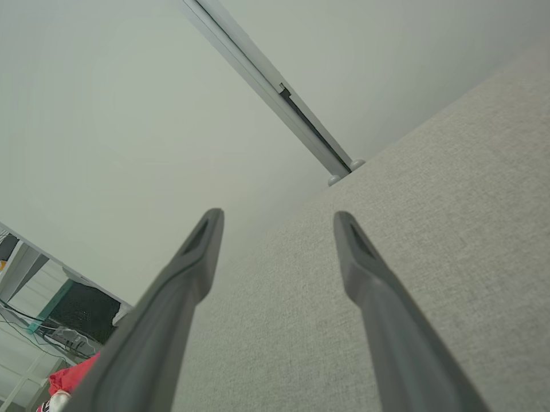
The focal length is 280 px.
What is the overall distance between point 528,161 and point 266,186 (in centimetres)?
60.4

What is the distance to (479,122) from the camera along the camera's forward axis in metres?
0.281

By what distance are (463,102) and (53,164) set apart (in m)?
0.983

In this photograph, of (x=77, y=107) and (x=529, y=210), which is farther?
(x=77, y=107)

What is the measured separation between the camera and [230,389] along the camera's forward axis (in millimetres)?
271

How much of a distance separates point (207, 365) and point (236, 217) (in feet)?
1.762

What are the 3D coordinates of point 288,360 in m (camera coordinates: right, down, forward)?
(0.012, 0.135, 0.244)

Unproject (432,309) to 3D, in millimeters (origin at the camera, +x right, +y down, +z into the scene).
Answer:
(106, 70, 184)

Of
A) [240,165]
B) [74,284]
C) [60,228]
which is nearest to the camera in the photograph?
[240,165]

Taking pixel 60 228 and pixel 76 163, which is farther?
pixel 60 228

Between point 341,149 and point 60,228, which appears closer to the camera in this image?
point 341,149

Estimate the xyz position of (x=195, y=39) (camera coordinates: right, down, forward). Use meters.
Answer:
(-0.167, -0.353, 0.583)

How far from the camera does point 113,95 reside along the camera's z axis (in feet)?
2.193

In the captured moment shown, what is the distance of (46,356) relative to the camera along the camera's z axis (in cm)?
242.4

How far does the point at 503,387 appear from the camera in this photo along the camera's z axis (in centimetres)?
13.4

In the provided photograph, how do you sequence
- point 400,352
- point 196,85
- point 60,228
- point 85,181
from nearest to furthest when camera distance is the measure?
point 400,352
point 196,85
point 85,181
point 60,228

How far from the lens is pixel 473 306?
167 millimetres

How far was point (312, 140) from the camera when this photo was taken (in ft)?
2.243

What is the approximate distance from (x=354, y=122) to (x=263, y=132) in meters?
0.218

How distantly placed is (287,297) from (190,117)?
0.538 m

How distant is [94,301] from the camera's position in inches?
80.82

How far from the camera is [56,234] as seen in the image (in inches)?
37.68

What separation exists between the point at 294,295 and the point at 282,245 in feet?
0.370
